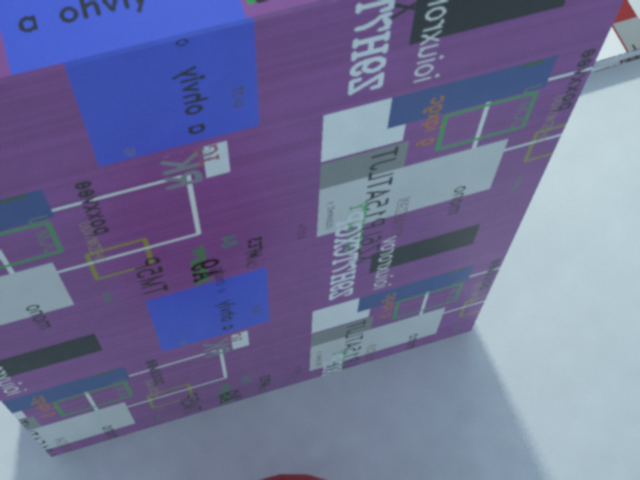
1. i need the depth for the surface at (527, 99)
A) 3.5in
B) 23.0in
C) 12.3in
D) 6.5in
C) 12.3in
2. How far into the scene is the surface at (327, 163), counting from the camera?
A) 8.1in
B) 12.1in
B) 12.1in
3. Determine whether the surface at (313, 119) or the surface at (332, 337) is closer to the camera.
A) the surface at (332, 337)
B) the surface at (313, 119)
B) the surface at (313, 119)
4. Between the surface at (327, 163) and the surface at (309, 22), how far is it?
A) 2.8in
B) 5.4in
A) 2.8in
